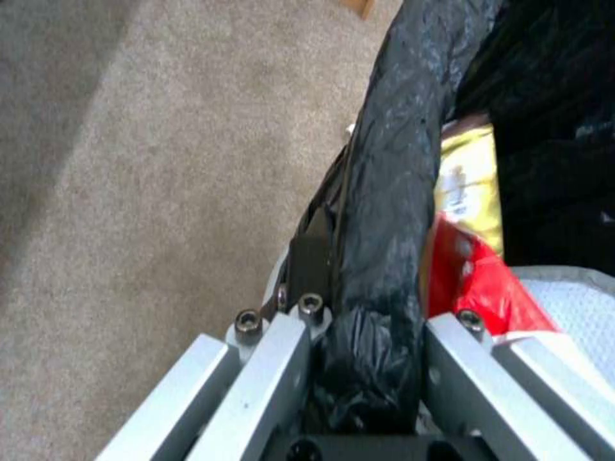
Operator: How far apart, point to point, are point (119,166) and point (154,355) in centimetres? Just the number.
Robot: 22.5
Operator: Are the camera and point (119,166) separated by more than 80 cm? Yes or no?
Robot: no
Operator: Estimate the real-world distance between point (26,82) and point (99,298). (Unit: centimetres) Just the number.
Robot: 28.3
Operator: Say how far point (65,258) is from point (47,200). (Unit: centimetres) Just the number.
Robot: 7.0
